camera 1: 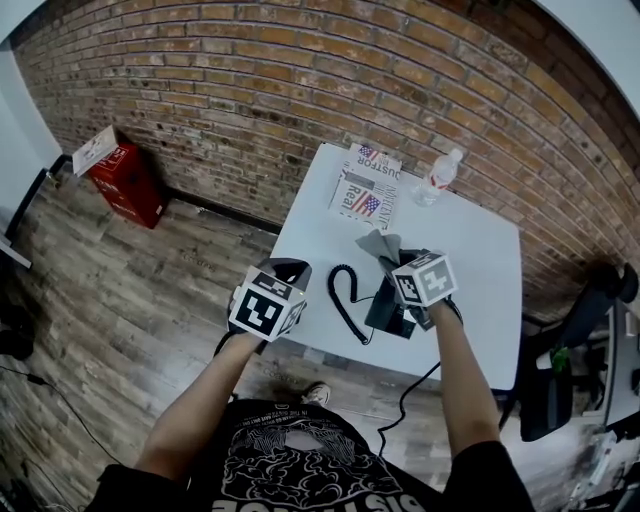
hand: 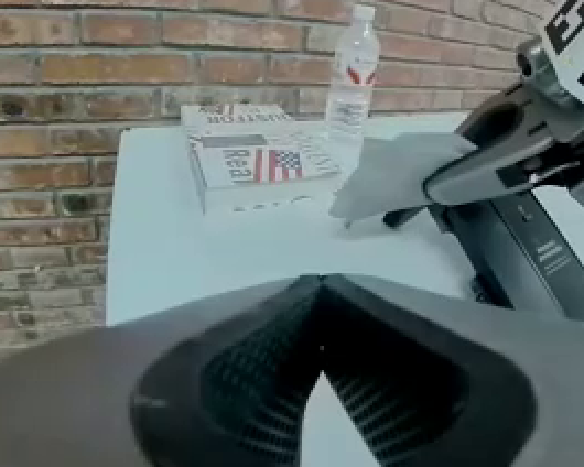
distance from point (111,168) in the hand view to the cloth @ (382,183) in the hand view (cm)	47.0
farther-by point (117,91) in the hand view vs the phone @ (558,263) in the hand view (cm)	19.4
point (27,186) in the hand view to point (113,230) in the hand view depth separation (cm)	17.3
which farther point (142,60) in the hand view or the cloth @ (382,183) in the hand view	point (142,60) in the hand view
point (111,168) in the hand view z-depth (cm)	52.9
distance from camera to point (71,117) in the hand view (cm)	45.1
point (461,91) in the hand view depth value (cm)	73.8
